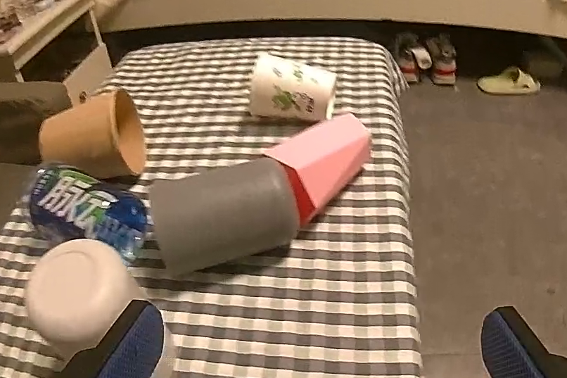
With the gripper at the image centre, which of its sides is more likely to bump the brown paper cup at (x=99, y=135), left or right?
Answer:
left
To slide the brown paper cup toward the centre of the photo, which side of it should I push, right or left?
Answer:
left
